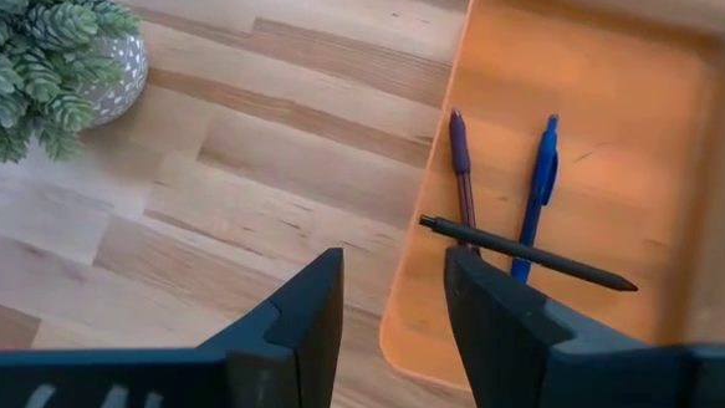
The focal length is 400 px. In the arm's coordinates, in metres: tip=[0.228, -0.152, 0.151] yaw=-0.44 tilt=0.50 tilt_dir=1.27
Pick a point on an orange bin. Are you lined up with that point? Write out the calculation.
Orange bin: pixel (652, 157)
Spot straight below the gripper: (397, 257)
Offset right in the picture ≈ 0.175 m
Offset up in the picture ≈ 0.067 m
Picture right, in the arm's axes = (cos(yaw), sin(yaw)) = (cos(-0.44), sin(-0.44)) = (0.905, -0.426)
Picture up, in the arm's axes = (-sin(yaw), cos(yaw)) = (0.426, 0.905)
Move = offset right × picture right + offset up × picture up = 0.175 × (0.905, -0.426) + 0.067 × (0.426, 0.905) = (0.187, -0.014) m
New position = tip + move = (0.228, -0.152) + (0.187, -0.014) = (0.415, -0.166) m
Length of the move = √(0.187² + (-0.014)²) = 0.188 m
Lined up (within 0.02 m)? 0.188 ≥ 0.02, so no
